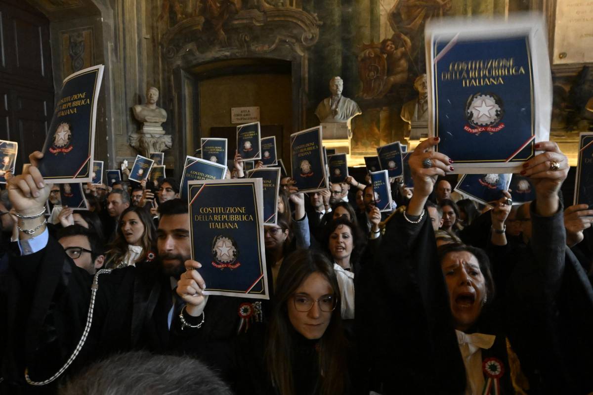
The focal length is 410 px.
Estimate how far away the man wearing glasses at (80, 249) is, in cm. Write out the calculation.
Edges: (61, 227), (99, 269)
Physical size: about 33.6 cm
Apparent size = sqrt((99 - 61)^2 + (269 - 227)^2) = 57 px
Distance from the camera = focal length * physical size / apparent size = 410 * 33.6 / 57 = 241.7 cm
